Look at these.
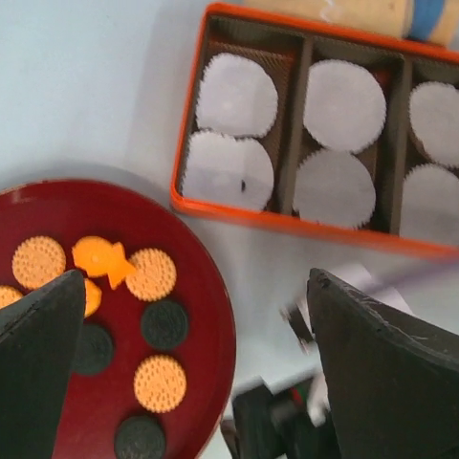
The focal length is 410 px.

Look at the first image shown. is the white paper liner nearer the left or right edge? right
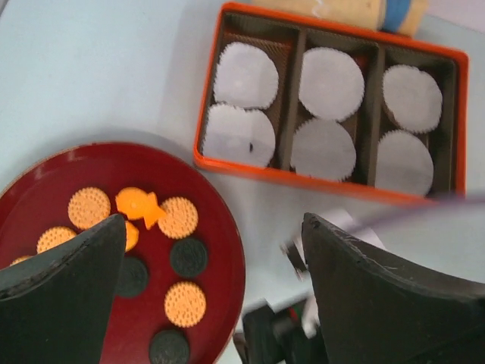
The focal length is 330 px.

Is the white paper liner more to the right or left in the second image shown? right
